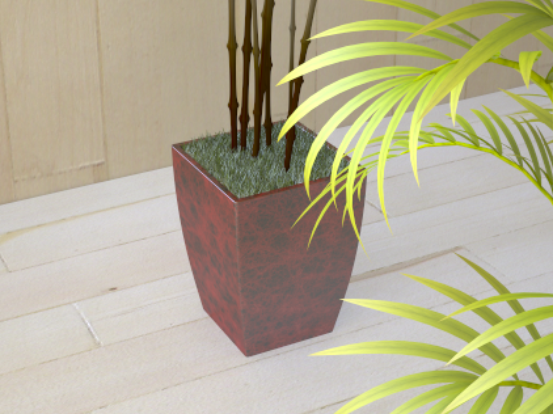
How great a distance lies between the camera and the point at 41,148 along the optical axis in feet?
6.71

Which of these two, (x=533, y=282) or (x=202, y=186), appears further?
(x=533, y=282)

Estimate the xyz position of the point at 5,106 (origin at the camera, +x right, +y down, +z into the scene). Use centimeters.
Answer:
(-47, -17, 197)

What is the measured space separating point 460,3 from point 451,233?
615 mm

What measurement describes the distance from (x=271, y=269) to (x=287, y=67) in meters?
0.75

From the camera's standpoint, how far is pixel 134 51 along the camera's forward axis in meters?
2.06

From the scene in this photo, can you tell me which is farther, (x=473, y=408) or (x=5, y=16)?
(x=5, y=16)

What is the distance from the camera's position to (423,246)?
6.34 feet

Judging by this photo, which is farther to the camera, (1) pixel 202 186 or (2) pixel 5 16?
(2) pixel 5 16

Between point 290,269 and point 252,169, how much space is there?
145 mm

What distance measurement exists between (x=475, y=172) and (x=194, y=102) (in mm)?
530

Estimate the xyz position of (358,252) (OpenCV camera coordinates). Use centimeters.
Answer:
(13, 7, 192)

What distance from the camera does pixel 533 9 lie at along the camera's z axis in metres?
0.73

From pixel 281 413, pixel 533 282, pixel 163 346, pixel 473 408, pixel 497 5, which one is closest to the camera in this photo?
pixel 497 5

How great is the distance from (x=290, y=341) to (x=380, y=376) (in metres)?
0.14

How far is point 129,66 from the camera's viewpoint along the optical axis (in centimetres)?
206

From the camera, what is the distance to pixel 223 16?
212 centimetres

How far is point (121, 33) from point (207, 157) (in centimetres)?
52

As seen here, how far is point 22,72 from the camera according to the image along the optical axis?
6.44ft

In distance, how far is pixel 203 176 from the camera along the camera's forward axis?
156cm

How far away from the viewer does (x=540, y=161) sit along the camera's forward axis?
2.22 metres

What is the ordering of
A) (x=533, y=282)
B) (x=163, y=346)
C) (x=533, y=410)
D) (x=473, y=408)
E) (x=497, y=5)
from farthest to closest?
(x=533, y=282) → (x=163, y=346) → (x=473, y=408) → (x=533, y=410) → (x=497, y=5)

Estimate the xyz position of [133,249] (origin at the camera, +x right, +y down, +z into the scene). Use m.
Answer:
(-0.24, 0.07, 1.91)
